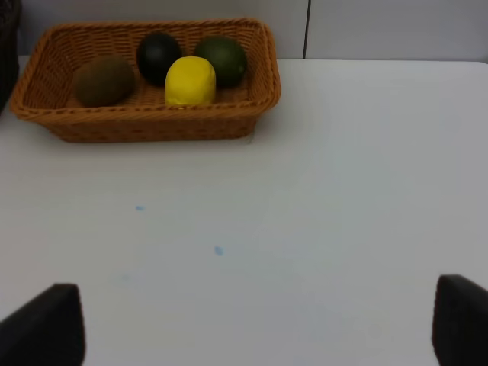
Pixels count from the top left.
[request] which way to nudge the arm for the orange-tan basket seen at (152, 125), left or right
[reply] left
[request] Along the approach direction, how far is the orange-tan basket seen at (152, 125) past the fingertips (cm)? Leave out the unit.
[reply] 39.4
